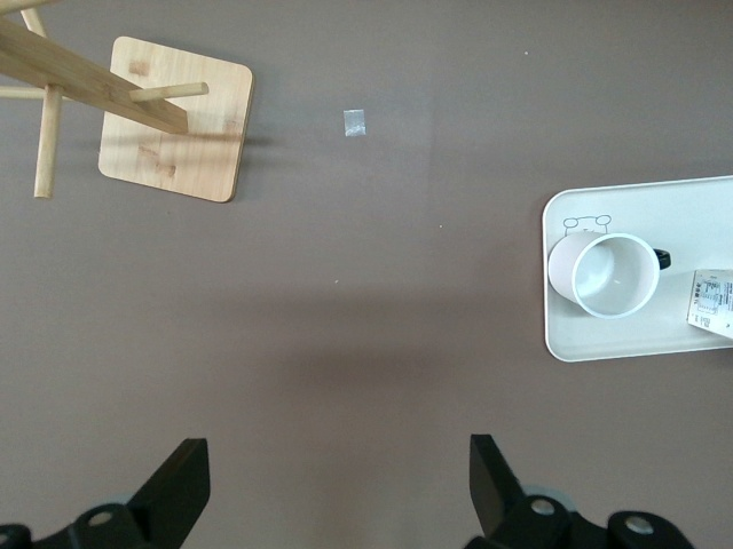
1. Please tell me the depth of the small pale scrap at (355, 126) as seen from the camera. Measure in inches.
about 20.8 inches
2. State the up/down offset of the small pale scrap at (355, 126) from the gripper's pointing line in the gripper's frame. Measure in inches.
8.4 inches up
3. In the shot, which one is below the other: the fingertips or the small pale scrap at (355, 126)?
the fingertips
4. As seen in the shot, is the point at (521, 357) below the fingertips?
no
